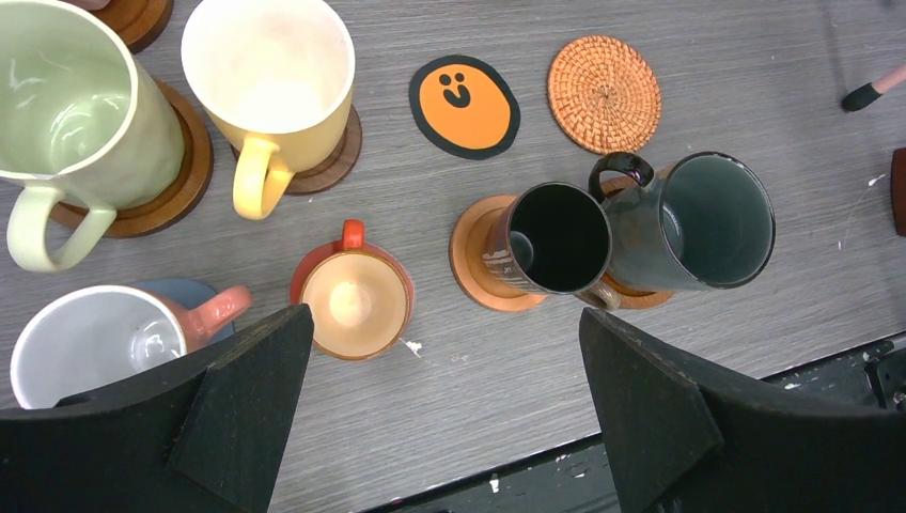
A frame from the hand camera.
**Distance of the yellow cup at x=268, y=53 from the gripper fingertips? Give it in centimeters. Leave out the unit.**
20.4

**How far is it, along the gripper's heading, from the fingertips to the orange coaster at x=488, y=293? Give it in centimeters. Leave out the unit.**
11.8

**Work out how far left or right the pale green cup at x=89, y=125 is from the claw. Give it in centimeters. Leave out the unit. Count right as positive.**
-22.1

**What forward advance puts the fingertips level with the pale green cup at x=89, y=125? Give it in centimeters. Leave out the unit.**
16.2

